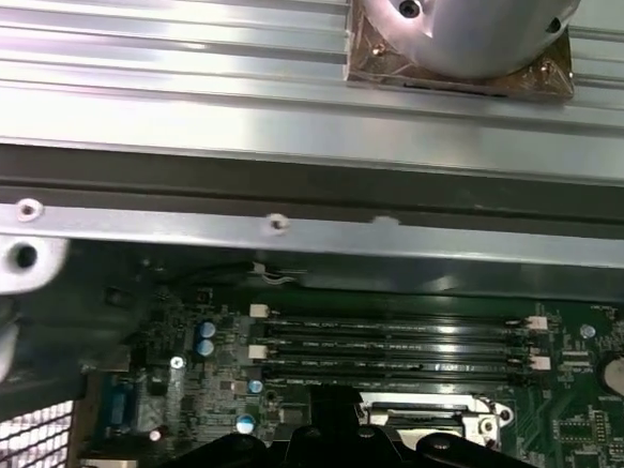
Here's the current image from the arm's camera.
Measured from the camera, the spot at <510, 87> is 29 centimeters away.
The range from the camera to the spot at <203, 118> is 28 centimeters.
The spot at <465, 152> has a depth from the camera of 29 centimeters.
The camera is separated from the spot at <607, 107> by 30 centimeters.
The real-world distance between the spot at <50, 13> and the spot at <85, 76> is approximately 5 centimeters.
